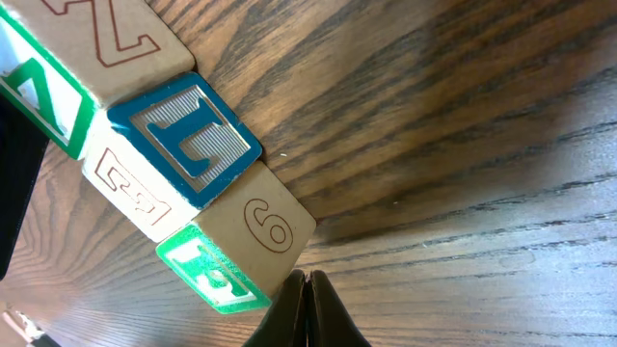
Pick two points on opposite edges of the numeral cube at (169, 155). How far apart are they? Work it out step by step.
True size ≈ 2.9 cm
Opposite edges: (122, 104), (211, 200)
Size in the image = √((211 - 122)² + (200 - 104)²) = 131 px
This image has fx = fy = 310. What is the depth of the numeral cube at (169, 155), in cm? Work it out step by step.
Distance from the camera = focal length · true size / size in the image = 310 · 2.9 / 131 = 6.9 cm
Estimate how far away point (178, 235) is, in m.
0.080
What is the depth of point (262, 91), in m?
0.082
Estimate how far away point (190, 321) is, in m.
0.206
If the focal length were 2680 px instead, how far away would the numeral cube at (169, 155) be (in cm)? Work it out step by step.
Distance from the camera = focal length · true size / size in the image = 2680 · 2.9 / 131 = 59.3 cm
